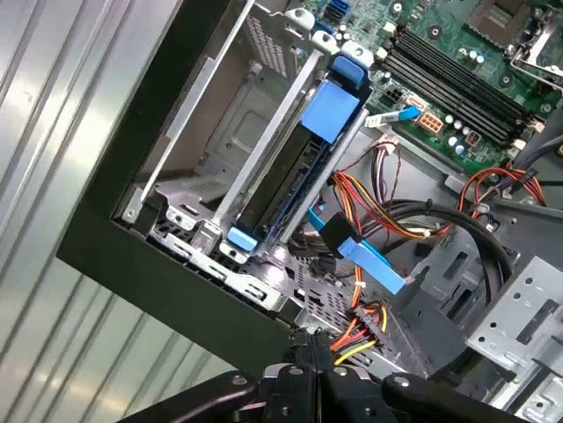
From the camera, how far is the drive cage at (207,154)? Don't guess: give "skip" if it isn't shown.
Answer: 339 mm.
depth from camera for the motherboard at (457,62)
Don't guess: give "skip" if it isn't shown.
Answer: 301 mm.
How much distance separates the camera from point (304,171)?
Answer: 191 mm.
Point (54,211) closer than point (342,143)?
Answer: No.
